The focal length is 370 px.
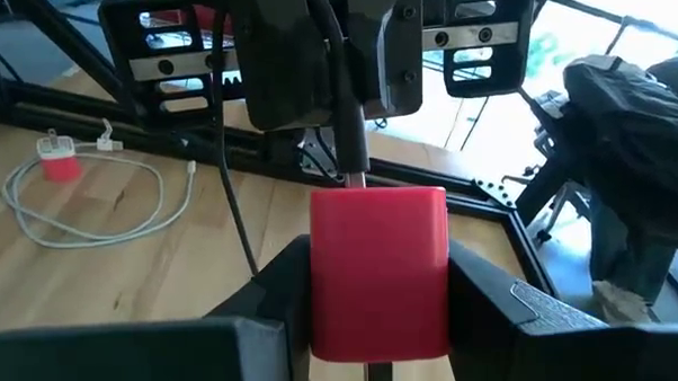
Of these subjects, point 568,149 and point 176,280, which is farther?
point 568,149

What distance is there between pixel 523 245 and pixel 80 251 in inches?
21.51

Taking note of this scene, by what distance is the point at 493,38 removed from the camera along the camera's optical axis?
0.168 metres

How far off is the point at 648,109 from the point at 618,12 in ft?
8.789

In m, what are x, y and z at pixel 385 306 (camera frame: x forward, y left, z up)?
(0.083, -0.011, -0.026)

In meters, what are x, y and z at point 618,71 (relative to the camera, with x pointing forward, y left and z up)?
(1.127, -0.884, 0.375)

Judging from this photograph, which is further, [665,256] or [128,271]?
[665,256]

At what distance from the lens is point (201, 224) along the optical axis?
42.3 cm

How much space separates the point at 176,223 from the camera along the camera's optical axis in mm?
416

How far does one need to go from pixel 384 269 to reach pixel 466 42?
5.19 inches

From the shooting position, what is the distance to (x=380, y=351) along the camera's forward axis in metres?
0.082

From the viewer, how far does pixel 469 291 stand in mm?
79

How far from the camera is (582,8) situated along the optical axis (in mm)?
2862

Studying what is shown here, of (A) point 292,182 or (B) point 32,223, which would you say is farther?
(A) point 292,182

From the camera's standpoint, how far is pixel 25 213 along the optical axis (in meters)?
0.376

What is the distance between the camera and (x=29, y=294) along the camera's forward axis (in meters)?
0.321

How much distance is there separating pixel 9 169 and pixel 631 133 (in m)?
1.179

